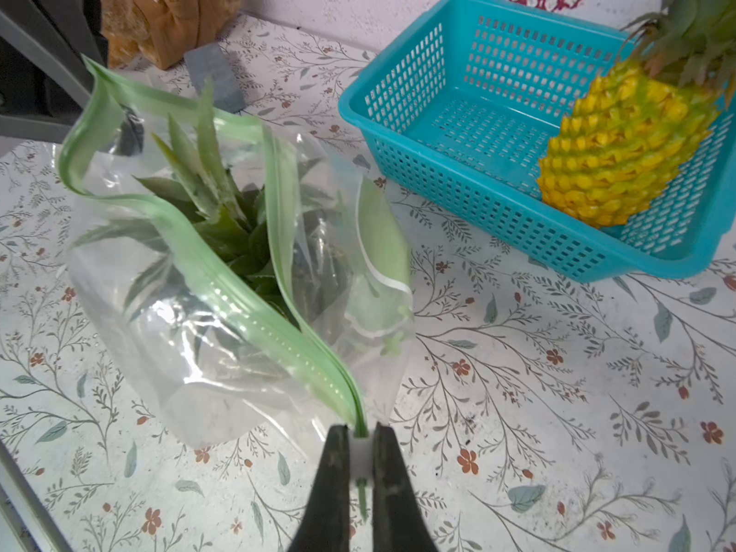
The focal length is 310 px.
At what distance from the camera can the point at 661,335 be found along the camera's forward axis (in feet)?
1.01

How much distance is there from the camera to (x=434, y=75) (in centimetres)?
44.4

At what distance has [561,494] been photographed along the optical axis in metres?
0.27

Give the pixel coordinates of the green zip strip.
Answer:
(257,315)

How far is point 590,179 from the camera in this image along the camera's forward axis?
30.0 centimetres

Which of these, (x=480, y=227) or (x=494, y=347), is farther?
(x=480, y=227)

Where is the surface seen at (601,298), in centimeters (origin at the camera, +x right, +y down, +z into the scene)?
(24.6, 2.2, 33.1)

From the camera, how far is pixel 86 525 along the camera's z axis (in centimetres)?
28.5

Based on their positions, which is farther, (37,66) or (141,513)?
(141,513)

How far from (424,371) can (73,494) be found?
1.181ft

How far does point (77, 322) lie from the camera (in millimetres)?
374

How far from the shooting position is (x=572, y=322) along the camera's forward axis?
32.2 cm

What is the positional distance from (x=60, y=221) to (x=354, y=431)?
588 millimetres

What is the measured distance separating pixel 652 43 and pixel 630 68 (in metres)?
0.02

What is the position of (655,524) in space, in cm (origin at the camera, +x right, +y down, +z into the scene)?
(22.8, 18.4, 25.3)

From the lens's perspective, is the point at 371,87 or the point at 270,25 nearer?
the point at 371,87

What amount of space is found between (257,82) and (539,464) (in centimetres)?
65.3

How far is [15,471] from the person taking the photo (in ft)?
1.02
